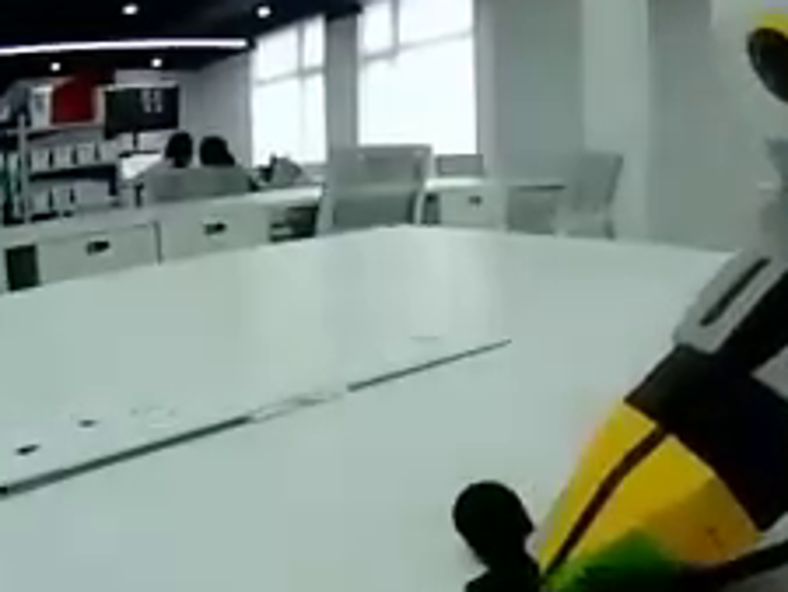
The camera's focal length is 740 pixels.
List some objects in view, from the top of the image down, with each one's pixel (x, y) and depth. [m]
1. gray office chair: [593, 176], 3.459 m
2. gray office chair: [201, 180], 3.612 m
3. gray office chair: [386, 183], 2.528 m

